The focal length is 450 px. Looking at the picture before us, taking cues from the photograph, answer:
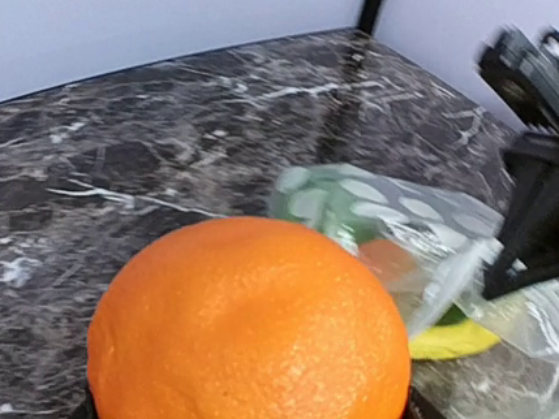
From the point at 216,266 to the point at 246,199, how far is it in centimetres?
33.6

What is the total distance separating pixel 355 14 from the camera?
84.3 cm

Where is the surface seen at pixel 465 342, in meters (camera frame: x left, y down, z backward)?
(-0.141, 0.102, -0.310)

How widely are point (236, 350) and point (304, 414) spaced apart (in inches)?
0.64

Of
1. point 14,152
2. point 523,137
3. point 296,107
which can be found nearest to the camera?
point 523,137

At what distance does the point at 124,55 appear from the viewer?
1.823ft

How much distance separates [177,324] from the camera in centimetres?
7.4

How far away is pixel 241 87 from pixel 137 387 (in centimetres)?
52.2

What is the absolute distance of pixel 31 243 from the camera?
1.066ft

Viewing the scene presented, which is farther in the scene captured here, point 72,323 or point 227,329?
point 72,323

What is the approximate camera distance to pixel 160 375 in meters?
0.071

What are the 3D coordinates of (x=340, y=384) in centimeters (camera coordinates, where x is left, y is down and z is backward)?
(-1.1, 3.1, -7.4)

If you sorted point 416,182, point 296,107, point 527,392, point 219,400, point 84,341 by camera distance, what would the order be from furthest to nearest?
1. point 296,107
2. point 416,182
3. point 527,392
4. point 84,341
5. point 219,400

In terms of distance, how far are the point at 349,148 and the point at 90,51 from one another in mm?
352

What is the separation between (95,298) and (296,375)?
0.906 ft

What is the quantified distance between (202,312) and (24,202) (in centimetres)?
34.9

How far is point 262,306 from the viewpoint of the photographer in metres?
0.076

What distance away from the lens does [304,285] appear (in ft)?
0.265

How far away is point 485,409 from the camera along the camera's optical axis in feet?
1.008

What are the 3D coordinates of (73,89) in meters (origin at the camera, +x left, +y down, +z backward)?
(0.248, -0.144, -0.486)

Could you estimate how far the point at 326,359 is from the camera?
0.075 meters

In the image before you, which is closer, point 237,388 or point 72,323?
point 237,388
